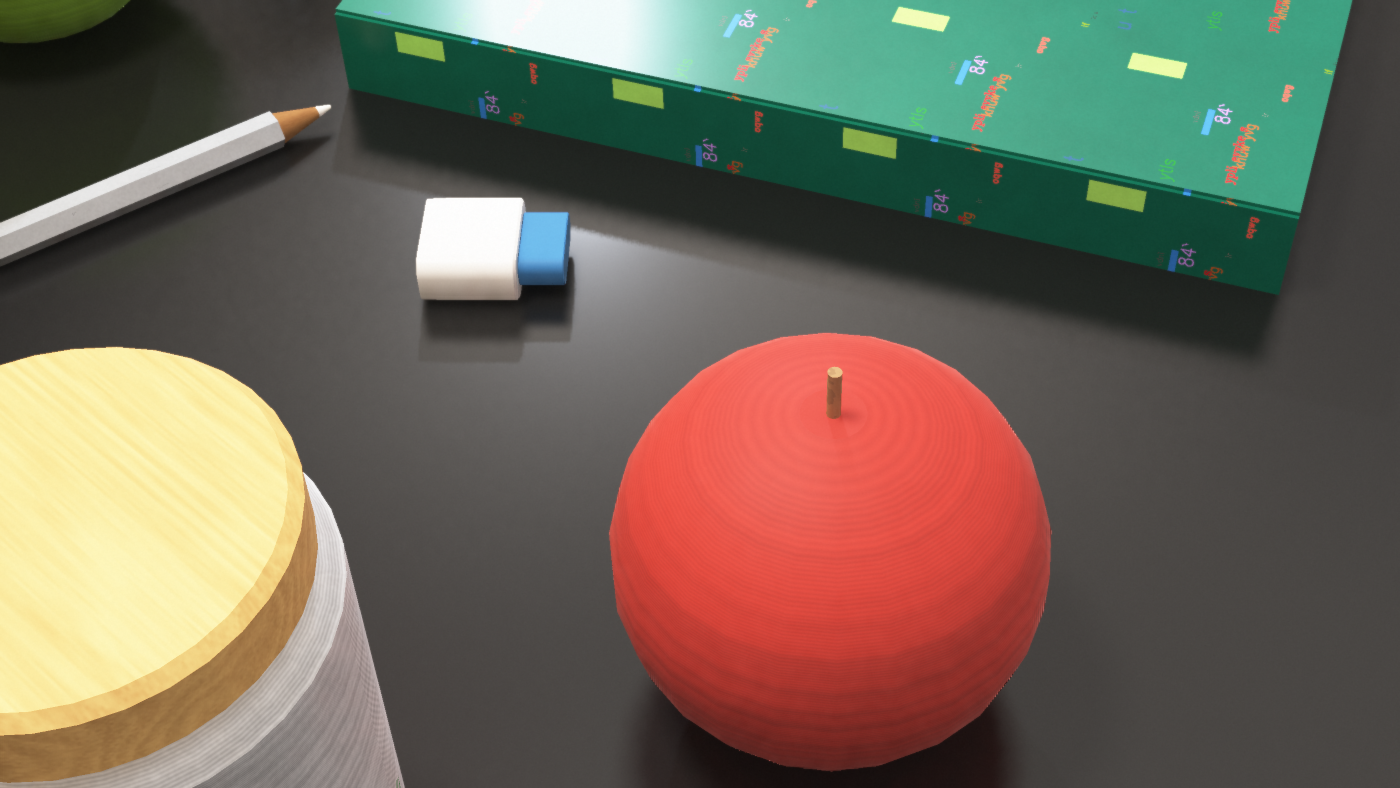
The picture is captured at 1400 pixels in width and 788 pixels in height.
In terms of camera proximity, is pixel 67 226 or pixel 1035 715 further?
pixel 67 226

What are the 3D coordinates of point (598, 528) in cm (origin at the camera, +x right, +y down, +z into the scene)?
(-2.1, 2.8, 41.7)

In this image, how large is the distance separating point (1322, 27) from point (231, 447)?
0.314 m

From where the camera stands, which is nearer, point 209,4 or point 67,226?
point 67,226

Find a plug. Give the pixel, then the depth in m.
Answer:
(489, 249), 0.457 m

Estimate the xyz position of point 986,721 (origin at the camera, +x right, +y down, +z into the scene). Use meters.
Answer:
(0.055, 0.063, 0.383)

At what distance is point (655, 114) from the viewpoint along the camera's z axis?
0.487 m

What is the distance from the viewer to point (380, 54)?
506 mm

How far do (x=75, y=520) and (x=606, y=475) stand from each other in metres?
0.167

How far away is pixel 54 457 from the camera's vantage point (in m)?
0.281

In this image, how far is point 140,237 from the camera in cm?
48.2

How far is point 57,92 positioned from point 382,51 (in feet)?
0.292

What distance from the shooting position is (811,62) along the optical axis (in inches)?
18.98

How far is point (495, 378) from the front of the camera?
447 mm

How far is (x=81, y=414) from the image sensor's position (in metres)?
0.287

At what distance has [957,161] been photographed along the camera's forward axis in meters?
0.464

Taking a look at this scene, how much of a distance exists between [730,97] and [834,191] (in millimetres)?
34

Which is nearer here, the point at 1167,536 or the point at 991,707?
the point at 991,707
